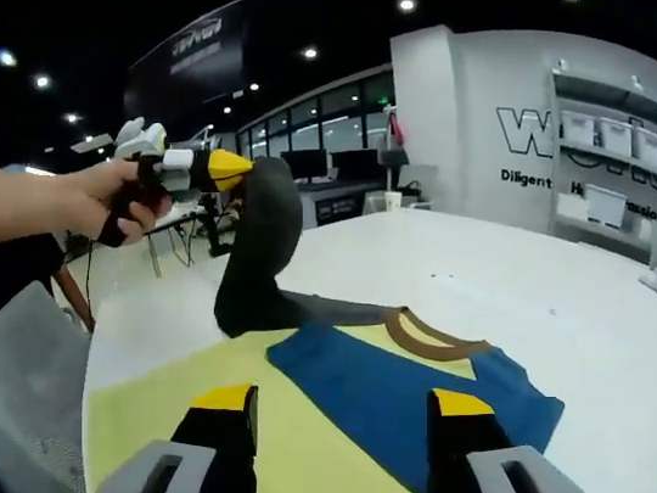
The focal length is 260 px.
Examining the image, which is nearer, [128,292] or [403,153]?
[128,292]

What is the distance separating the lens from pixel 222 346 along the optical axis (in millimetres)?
286

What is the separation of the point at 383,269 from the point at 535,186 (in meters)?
2.309

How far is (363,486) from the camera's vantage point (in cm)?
12.0

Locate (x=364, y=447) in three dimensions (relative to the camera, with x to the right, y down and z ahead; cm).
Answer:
(2.7, 15.4, 15.3)

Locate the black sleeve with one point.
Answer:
[260, 255]

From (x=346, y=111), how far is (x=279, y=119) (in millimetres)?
1994

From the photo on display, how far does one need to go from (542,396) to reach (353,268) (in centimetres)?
39.7

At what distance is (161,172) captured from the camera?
0.715 feet

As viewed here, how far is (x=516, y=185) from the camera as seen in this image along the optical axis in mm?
1932

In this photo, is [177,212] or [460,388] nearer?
[460,388]

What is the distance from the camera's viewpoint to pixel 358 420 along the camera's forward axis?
180mm

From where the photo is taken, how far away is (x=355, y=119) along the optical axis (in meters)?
3.786

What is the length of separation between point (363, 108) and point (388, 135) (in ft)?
4.979

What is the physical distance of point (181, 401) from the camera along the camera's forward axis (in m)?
0.200

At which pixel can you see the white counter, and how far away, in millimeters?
[517, 273], 420 millimeters

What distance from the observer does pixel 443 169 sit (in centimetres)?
227.5

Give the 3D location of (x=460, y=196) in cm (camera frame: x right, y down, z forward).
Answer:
(129.7, -52.3, 229.2)

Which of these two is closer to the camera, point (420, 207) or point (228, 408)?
point (228, 408)
